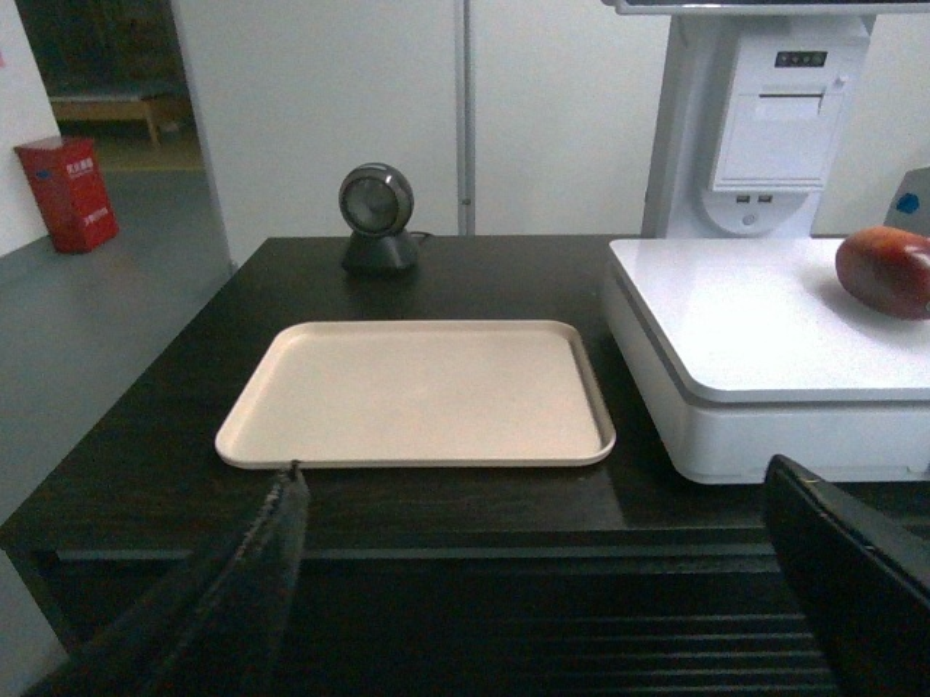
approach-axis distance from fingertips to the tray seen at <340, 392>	354 mm
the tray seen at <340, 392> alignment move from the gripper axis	left by 128 mm, down by 216 mm
